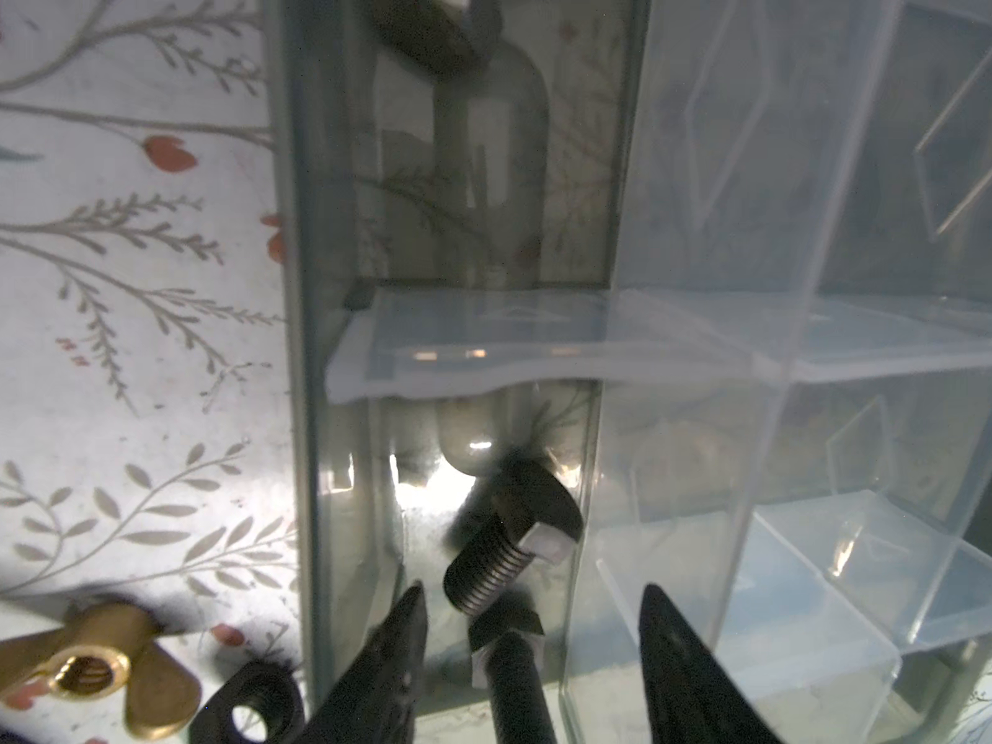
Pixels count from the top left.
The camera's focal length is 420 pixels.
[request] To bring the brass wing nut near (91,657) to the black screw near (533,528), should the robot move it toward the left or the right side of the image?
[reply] right
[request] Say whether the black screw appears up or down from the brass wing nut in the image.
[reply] up
